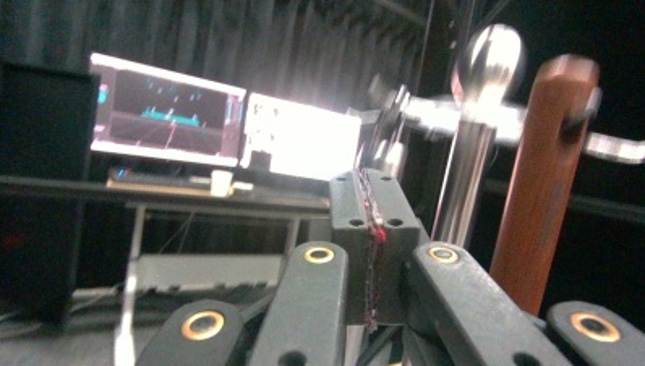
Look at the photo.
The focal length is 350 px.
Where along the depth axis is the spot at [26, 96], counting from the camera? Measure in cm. 137.9 centimeters.
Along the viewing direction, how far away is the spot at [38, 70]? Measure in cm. 135.6 centimeters.
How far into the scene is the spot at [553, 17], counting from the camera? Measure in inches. 49.2 inches.
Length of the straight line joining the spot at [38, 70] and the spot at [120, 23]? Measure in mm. 474 millimeters.
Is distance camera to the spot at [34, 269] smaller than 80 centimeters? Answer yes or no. No.
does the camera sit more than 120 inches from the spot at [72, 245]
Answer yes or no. No.
